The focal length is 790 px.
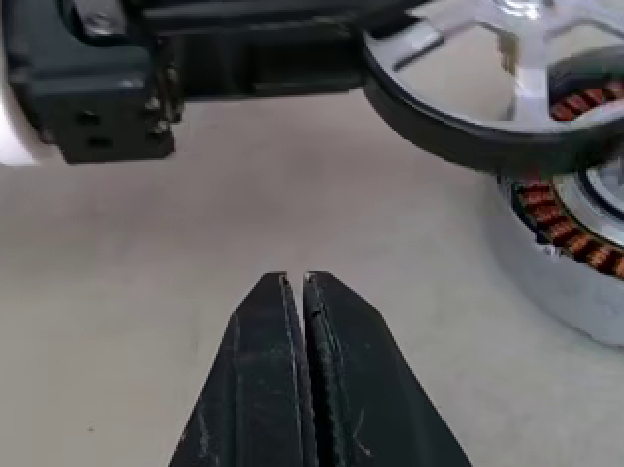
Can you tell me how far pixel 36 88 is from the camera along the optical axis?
0.164 m

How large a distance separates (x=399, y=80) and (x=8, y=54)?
0.281 ft

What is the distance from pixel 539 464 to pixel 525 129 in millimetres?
81

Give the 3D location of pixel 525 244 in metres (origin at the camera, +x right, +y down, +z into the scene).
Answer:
(0.053, 0.002, 0.204)

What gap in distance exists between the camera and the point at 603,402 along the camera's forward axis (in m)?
0.201

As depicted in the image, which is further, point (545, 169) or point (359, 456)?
point (545, 169)

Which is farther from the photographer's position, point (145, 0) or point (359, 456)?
point (145, 0)

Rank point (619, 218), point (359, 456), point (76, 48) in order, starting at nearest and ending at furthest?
point (359, 456), point (76, 48), point (619, 218)

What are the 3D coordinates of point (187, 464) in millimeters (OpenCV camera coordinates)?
(-11, 21, 72)

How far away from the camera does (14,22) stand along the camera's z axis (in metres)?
0.165

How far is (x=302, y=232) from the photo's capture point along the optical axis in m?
0.247

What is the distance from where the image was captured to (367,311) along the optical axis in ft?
0.294

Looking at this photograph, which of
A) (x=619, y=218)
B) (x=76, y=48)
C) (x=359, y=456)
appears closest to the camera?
(x=359, y=456)

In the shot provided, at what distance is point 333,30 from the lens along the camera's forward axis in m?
0.170

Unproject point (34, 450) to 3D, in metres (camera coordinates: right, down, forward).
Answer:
(-0.078, 0.061, 0.216)

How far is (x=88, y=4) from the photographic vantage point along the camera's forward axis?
0.159 m

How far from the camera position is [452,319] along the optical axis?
0.721ft

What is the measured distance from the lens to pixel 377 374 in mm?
80

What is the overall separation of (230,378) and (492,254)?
0.542 ft

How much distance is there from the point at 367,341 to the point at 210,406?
0.018m

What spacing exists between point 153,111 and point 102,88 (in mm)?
13

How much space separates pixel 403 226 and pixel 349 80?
0.231 feet

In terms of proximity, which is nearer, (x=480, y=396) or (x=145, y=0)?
(x=145, y=0)
